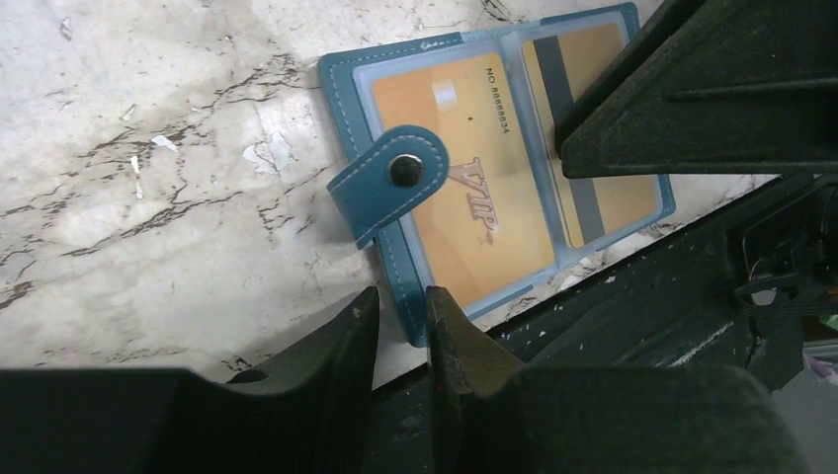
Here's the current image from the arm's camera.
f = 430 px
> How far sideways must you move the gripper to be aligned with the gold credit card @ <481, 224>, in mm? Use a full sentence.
The off-center distance of the gold credit card @ <481, 224> from the gripper centerline is 30 mm to the right.
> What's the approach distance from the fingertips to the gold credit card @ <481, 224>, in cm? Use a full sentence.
Looking down the gripper's axis, the fingertips are behind the gold credit card @ <481, 224> by 2.9 cm.
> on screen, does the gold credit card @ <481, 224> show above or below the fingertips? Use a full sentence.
The gold credit card @ <481, 224> appears above the fingertips in the image.
